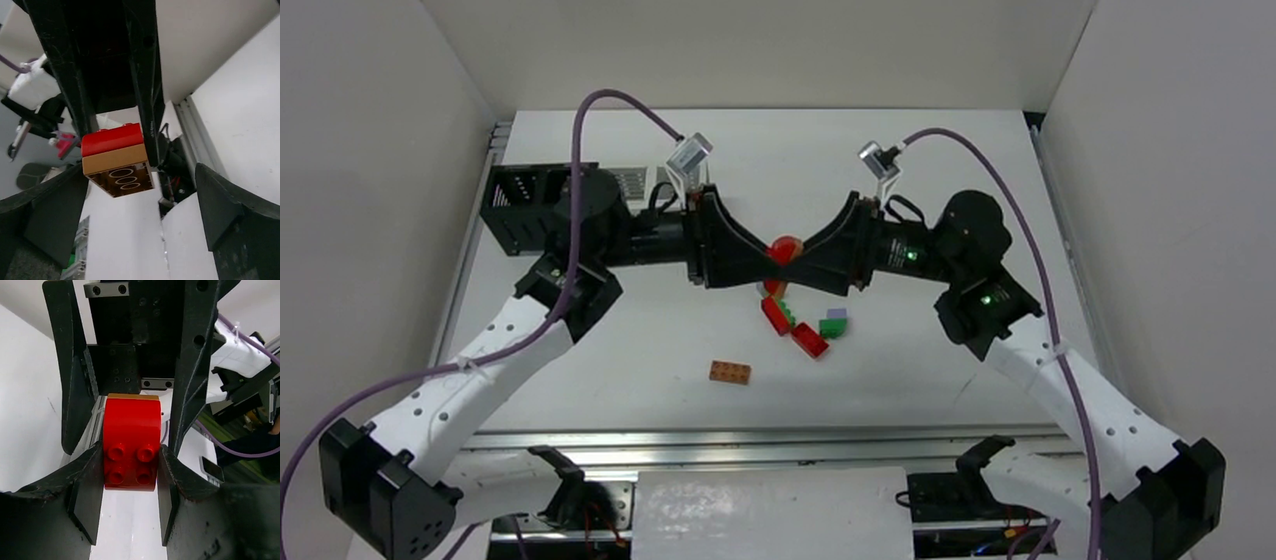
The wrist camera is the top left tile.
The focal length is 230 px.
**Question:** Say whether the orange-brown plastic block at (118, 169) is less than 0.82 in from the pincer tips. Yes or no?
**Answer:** no

